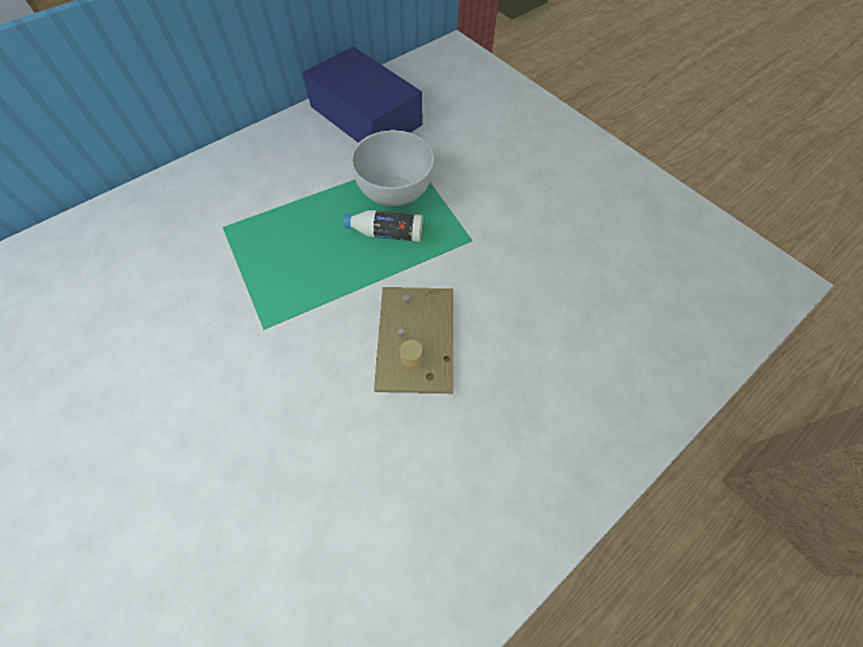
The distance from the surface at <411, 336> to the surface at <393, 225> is 24.3 cm.
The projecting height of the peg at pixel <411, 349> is 3.1 cm.
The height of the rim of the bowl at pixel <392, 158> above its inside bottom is 9.1 cm.
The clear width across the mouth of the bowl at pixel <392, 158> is 16.8 cm.
